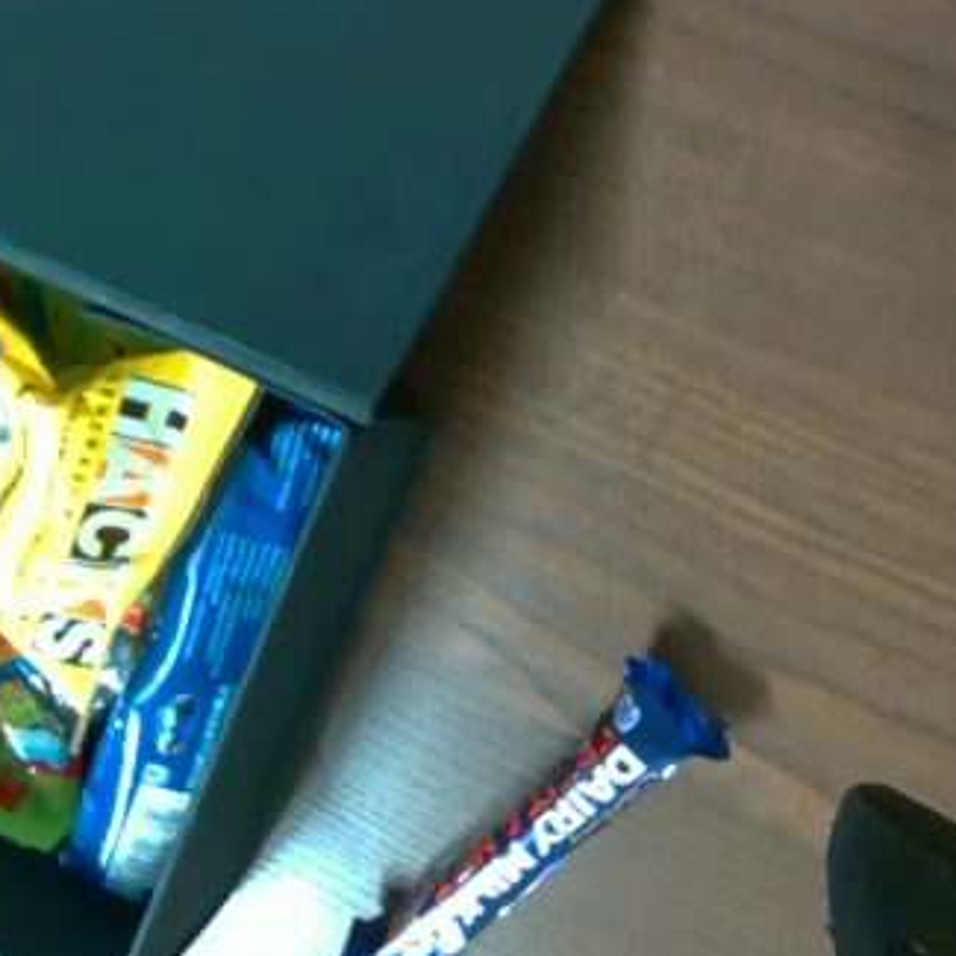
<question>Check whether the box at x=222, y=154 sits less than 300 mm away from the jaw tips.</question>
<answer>Yes</answer>
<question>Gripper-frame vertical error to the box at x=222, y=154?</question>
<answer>54 mm up</answer>
